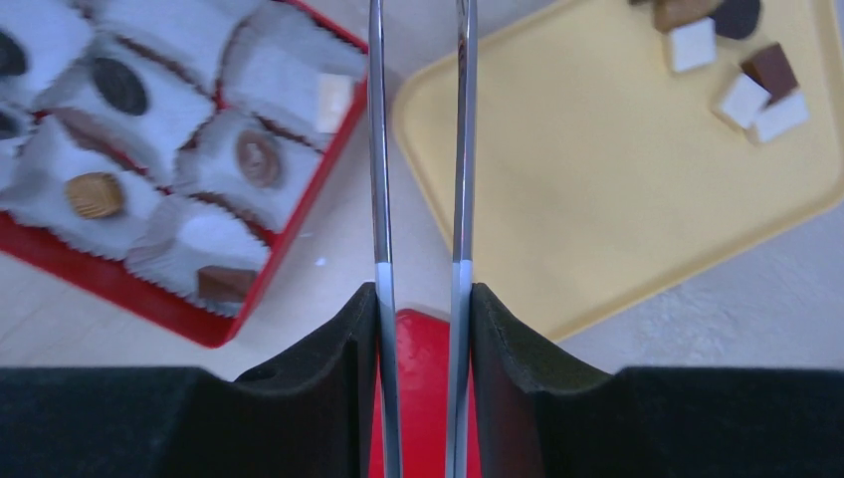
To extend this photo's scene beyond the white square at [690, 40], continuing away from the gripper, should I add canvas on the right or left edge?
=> right
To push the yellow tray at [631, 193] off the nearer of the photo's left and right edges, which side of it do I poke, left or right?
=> left
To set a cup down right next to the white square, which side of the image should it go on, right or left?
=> right
